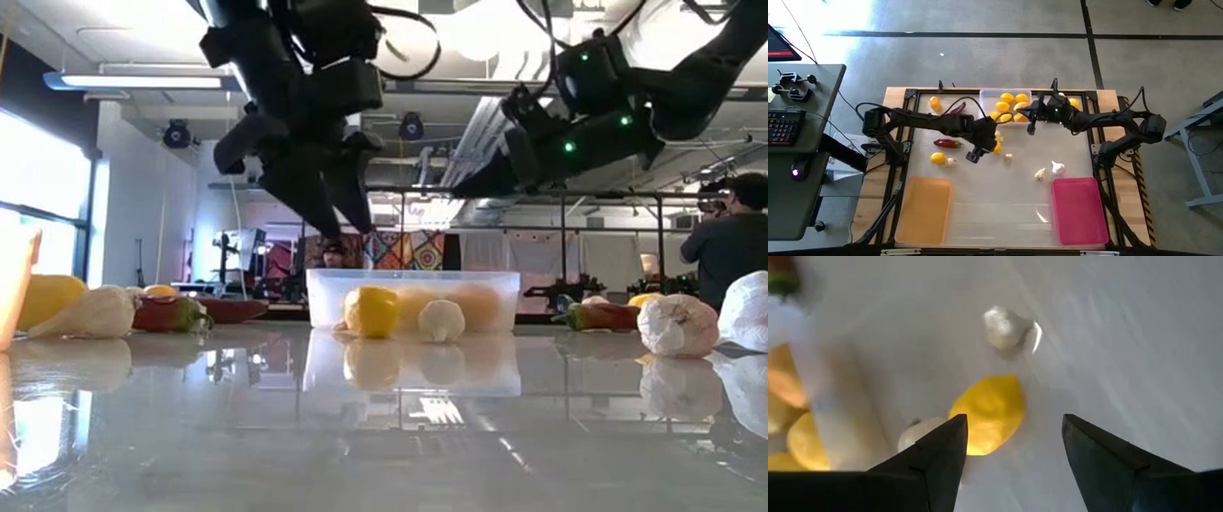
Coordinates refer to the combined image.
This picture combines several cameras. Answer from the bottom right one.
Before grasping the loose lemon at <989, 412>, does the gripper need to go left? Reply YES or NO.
YES
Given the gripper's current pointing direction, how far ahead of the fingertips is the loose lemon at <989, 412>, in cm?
4.6 centimeters
